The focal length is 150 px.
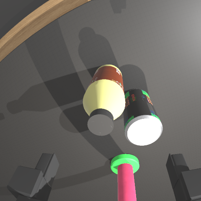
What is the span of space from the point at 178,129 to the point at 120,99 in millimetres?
270

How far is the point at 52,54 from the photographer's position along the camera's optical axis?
0.315m

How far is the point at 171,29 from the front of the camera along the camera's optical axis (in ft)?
0.866

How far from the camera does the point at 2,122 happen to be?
42.3cm

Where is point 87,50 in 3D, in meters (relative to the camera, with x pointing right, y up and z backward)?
(-0.029, 0.106, -0.304)

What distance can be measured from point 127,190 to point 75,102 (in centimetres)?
25.9

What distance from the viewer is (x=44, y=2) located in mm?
809

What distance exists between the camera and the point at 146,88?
12.92 inches

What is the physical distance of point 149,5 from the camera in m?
0.248

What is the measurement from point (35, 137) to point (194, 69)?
0.487 metres

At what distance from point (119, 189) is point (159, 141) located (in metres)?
0.177

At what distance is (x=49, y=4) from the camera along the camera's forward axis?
0.825 m

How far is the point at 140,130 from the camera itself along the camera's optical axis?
23.3cm

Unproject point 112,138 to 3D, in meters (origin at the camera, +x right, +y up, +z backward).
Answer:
(0.033, -0.105, -0.401)

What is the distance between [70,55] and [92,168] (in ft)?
1.207

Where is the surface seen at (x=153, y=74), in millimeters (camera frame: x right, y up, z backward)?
(116, 59, -312)

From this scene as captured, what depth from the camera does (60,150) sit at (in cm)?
44.2
